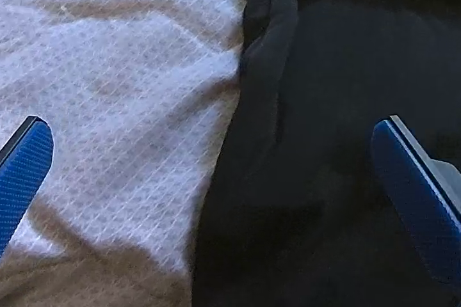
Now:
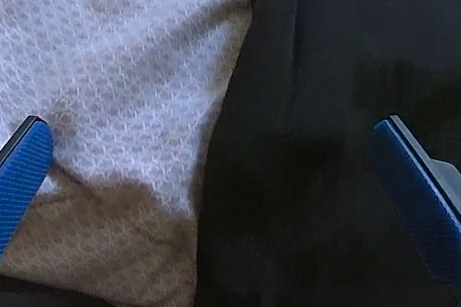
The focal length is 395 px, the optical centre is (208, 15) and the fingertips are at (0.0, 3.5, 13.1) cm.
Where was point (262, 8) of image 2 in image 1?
[246, 92]
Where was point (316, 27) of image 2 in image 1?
[298, 105]
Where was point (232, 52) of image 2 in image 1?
[222, 129]
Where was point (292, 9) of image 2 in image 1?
[275, 90]
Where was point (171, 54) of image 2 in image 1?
[167, 134]
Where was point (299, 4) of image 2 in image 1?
[281, 85]
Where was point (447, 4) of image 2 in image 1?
[429, 67]
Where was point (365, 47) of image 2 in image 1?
[347, 117]
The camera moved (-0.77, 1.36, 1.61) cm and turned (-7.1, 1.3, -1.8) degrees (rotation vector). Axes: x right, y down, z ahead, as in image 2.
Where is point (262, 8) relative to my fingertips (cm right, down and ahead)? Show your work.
Same point in image 1: (246, 92)
Lens distortion: small
Corrected for the turn = (246, 92) rotated by (7.1, -1.3, 1.8) degrees = (235, 43)
Shift in y = 43 - 8 = 35 px
Pixels from centre = 43 - 15 = 28 px
Depth = (focal length * move down - pixels from centre * move ahead) / shift = (395 * 1.36 - 28 * 1.61) / 35 = (537.2 - 45.08) / 35 = 492.12 / 35 = 14.1 cm
Right of the camera = (x - centre x) * depth / focal length = (262 - 208) * 14.1 / 395 = 1.9 cm
Down from the camera = (y - centre y) * depth / focal length = (8 - 15) * 14.1 / 395 = -0.2 cm
Offset = (right, down, depth) - fingertips = (1.9, -0.2, 14.1) - (0.0, 3.5, 13.1) = (1.9, -3.7, 1.0) cm
Between the fingers? no
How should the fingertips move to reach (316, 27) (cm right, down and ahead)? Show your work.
Same point in image 1: (298, 105)
Lens distortion: small
Corrected for the turn = (298, 105) rotated by (7.1, -1.3, 1.8) degrees = (285, 57)
Shift in x = 285 - 316 = -31 px
Pixels from centre = 285 - 208 = 77 px
Depth = (focal length * move right - pixels from centre * move ahead) / shift = (395 * (-0.77) - 77 * 1.61) / (-31) = (-304.15 - 123.97) / (-31) = -428.12 / (-31) = 13.8 cm
Right of the camera: about 3.9 cm
Down from the camera: about 0.5 cm
Offset = (right, down, depth) - fingertips = (3.9, 0.5, 13.8) - (0.0, 3.5, 13.1) = (3.9, -3.0, 0.7) cm
Between the fingers? no
